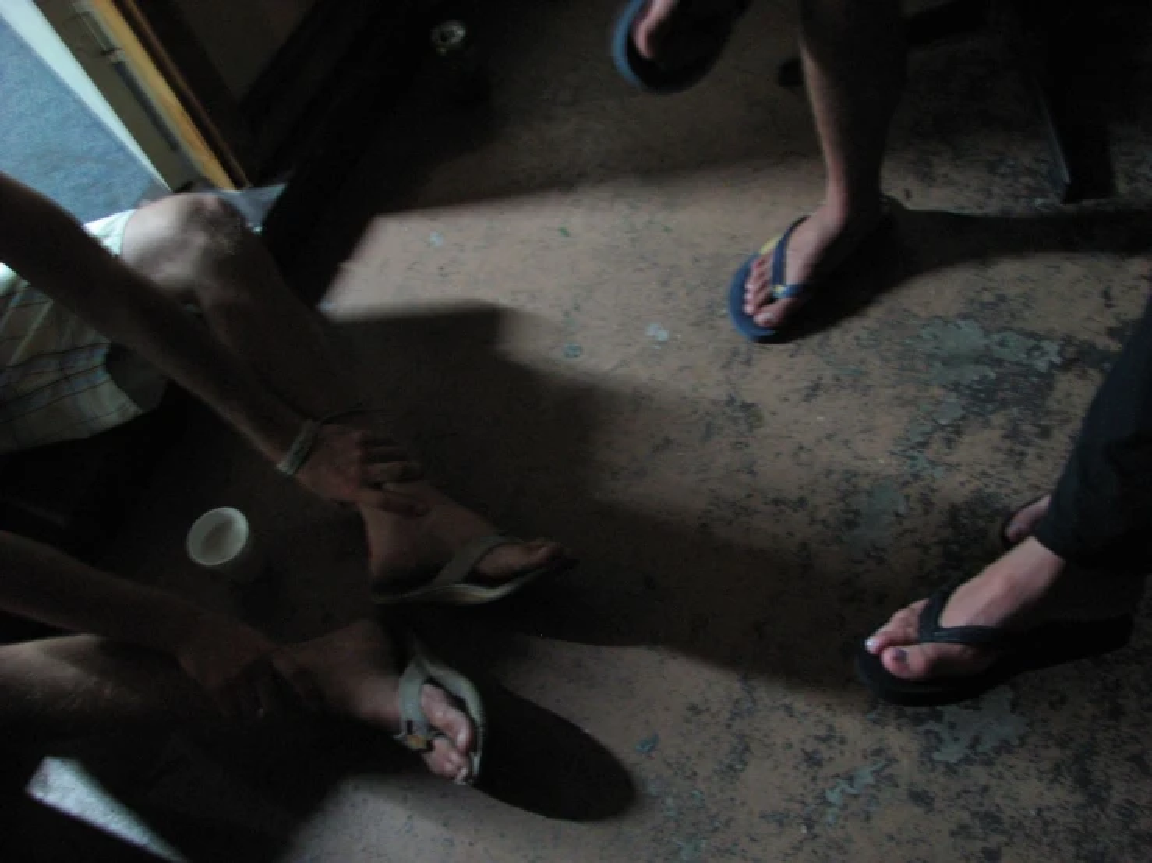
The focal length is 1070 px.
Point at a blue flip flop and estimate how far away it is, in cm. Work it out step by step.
Location: (775, 282)
Endpoints: (741, 334), (800, 217)
Size in pixels = √((800 − 741)² + (334 − 217)²) = 131 px
Real size ≈ 13.7 cm
Depth = focal length × real size ÷ size in pixels = 1070 × 13.7 ÷ 131 = 111.9 cm
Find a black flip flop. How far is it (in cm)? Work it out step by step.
Location: (990, 637)
Endpoints: (862, 678), (1130, 628)
Size in pixels = √((1130 − 862)² + (678 − 628)²) = 273 px
Real size ≈ 22.3 cm
Depth = focal length × real size ÷ size in pixels = 1070 × 22.3 ÷ 273 = 87.4 cm
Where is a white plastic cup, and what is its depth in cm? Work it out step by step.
Location: (225, 545)
Endpoints: (197, 519), (259, 575)
Size in pixels = √((259 − 197)² + (575 − 519)²) = 84 px
Real size ≈ 8.5 cm
Depth = focal length × real size ÷ size in pixels = 1070 × 8.5 ÷ 84 = 108.3 cm
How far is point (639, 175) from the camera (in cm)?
129.0
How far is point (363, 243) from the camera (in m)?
1.335
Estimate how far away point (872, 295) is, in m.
1.109
